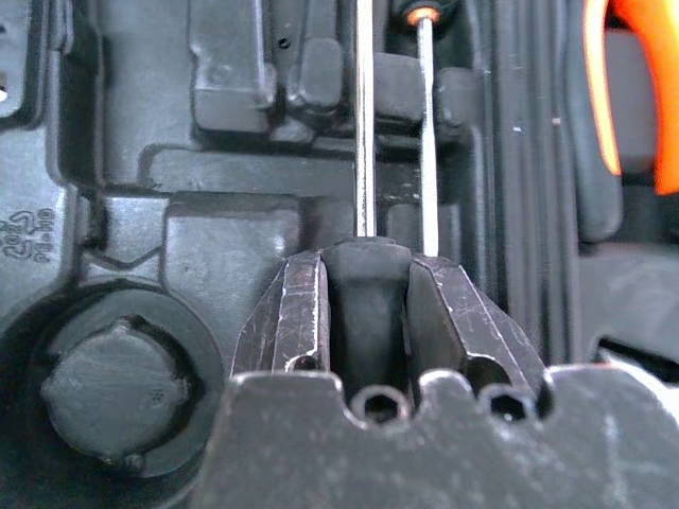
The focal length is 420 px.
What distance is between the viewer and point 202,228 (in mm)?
99

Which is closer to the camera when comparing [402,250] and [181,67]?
[402,250]

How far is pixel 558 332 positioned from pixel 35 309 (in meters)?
0.13

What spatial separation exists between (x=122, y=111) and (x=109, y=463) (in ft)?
0.29

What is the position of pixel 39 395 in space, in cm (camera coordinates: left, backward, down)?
(6.6, -9.4, 3.2)

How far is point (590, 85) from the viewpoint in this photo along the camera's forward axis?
0.12 meters

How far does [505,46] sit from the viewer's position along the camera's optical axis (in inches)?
4.58

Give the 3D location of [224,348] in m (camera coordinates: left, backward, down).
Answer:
(0.024, -0.093, 0.021)

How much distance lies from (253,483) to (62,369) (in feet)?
0.23

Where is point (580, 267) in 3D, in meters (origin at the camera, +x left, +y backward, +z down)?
(-0.067, -0.112, 0.003)

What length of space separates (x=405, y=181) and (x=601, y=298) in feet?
0.21

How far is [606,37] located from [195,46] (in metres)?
0.12

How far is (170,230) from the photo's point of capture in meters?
0.10

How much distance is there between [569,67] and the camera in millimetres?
117

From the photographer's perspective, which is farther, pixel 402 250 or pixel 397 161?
pixel 397 161

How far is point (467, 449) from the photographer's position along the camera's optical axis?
47 millimetres

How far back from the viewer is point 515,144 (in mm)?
113

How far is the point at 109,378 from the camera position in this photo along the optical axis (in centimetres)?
9.1

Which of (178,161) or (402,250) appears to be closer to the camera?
(402,250)

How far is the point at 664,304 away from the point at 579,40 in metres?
0.08

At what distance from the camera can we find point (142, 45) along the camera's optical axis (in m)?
0.12
